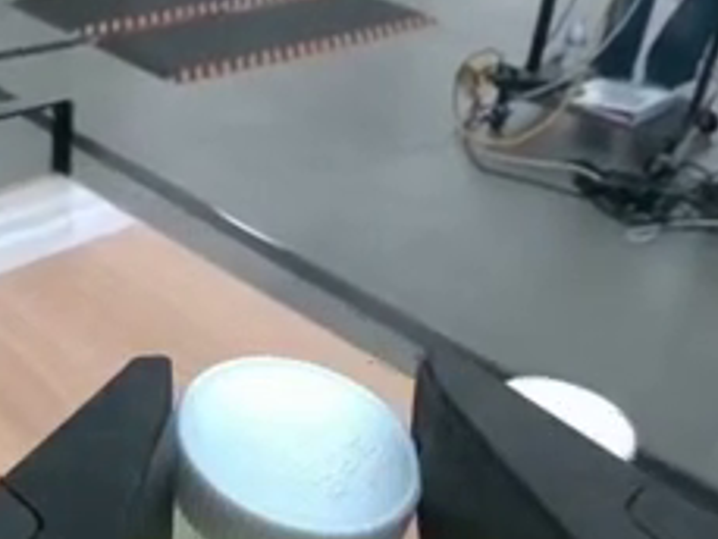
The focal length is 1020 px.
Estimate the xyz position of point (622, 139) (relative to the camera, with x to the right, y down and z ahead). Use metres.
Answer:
(0.733, -0.375, 3.033)

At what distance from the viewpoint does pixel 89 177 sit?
2494 mm

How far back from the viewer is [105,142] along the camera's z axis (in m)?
2.676

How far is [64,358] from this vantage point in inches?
10.92

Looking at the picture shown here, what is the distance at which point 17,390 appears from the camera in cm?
26.2

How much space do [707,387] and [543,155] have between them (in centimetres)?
109.6

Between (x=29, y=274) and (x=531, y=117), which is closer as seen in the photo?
(x=29, y=274)

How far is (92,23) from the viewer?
3.488 meters

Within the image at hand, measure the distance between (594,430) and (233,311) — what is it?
0.147 m

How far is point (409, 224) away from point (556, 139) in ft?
2.576

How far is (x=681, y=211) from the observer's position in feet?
9.292

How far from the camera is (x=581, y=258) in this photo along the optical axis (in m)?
2.505

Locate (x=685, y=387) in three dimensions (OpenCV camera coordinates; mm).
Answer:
(617, 225, 2101)

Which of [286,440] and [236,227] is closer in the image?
[286,440]

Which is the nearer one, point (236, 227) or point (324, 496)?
point (324, 496)

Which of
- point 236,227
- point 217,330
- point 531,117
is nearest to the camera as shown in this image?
point 217,330

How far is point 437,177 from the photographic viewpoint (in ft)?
9.199

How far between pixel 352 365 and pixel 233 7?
373.7 centimetres

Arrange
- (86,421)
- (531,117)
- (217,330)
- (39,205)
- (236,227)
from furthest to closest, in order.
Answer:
(531,117) → (236,227) → (39,205) → (217,330) → (86,421)

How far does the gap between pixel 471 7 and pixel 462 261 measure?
218.0 centimetres

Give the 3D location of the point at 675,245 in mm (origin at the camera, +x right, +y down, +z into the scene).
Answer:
(762, -62, 2650)

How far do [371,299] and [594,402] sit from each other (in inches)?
78.79

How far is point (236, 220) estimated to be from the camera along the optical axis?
2.412 meters
